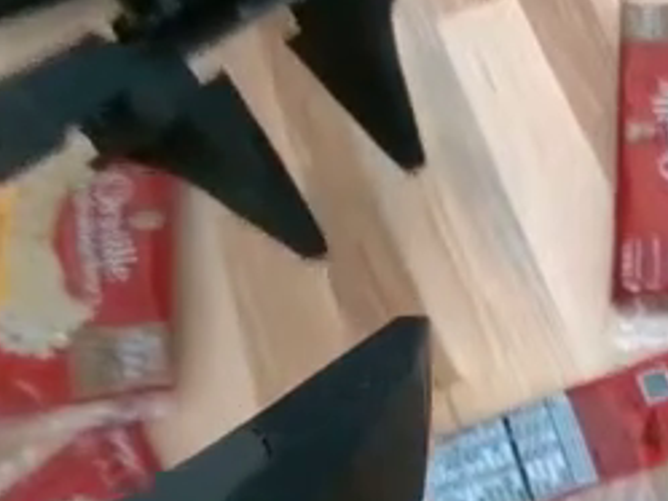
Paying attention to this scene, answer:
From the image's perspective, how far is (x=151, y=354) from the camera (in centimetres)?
38.5

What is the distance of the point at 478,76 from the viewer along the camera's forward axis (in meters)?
0.415

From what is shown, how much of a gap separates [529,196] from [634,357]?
0.087 meters

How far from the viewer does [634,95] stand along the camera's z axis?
1.215 ft

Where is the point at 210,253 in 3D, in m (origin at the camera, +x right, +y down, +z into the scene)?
(-0.053, 0.001, 0.415)

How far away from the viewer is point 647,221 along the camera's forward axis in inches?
13.48

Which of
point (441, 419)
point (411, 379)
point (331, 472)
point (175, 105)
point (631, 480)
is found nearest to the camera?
point (331, 472)

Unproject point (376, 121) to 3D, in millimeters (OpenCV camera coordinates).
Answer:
(18, -50, 340)

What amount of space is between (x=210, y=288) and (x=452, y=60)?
15.8 cm

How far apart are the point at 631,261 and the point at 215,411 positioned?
7.24 inches

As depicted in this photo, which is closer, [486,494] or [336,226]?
[486,494]

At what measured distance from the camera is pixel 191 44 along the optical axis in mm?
275

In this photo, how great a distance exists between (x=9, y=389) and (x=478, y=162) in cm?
22.3

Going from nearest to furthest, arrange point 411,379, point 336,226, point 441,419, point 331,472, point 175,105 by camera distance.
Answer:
point 331,472
point 411,379
point 175,105
point 441,419
point 336,226

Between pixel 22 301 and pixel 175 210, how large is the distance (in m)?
0.075

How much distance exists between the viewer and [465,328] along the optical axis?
364mm

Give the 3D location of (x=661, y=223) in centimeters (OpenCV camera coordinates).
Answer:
(13.5, -1.1, 34.0)

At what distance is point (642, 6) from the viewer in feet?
1.279

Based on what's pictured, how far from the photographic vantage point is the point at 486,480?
0.322 meters

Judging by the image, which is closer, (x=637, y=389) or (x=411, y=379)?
(x=411, y=379)

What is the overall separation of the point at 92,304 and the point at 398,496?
335mm

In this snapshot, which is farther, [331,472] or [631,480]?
[631,480]

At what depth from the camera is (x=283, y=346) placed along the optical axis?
0.385 meters
